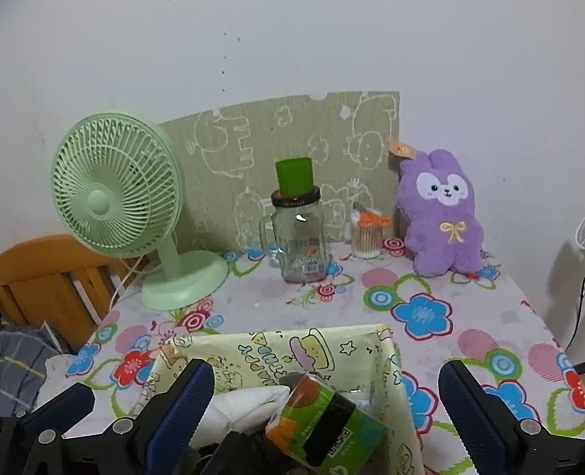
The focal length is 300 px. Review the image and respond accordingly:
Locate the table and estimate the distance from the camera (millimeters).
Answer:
[485,288], 379 millimeters

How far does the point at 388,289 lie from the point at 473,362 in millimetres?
171

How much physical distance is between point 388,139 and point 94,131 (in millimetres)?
458

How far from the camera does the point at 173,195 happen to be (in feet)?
1.211

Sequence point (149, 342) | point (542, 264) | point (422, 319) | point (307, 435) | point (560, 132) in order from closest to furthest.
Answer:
point (307, 435), point (422, 319), point (149, 342), point (560, 132), point (542, 264)

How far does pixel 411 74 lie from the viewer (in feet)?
1.437

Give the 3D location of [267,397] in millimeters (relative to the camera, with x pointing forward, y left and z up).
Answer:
(198, 21, -116)

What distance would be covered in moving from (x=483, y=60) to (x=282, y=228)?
476mm

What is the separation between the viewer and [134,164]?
0.322 metres

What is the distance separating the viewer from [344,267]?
0.488 m

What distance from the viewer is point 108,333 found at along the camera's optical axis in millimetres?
414

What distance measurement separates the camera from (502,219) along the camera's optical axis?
1.731 feet

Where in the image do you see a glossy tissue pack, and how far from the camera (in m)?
(328, 430), 0.169 m

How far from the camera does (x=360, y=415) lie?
171 millimetres

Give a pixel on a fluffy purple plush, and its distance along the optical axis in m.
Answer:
[441, 214], 0.417 m

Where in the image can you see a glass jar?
[301, 239]

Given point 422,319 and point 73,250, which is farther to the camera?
point 73,250

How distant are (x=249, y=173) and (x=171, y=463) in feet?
1.697

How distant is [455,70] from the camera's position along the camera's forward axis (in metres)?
0.420

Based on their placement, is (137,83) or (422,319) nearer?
(422,319)

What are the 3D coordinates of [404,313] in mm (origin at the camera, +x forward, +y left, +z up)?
(366, -145, -97)
